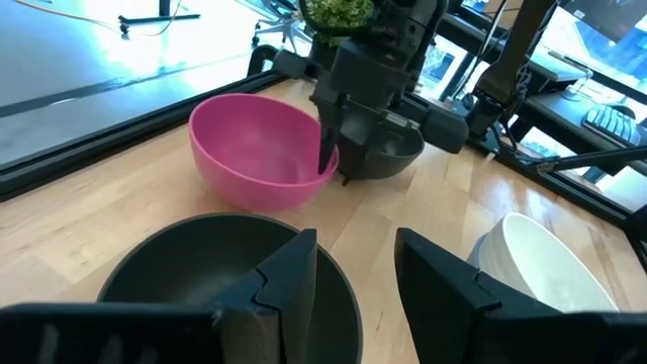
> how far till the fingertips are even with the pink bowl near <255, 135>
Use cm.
Around 29.1 centimetres.
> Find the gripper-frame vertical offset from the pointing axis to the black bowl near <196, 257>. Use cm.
Down: 7.4 centimetres.
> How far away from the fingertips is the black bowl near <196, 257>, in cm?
Around 16.7 centimetres.
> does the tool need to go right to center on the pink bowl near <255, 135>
No.
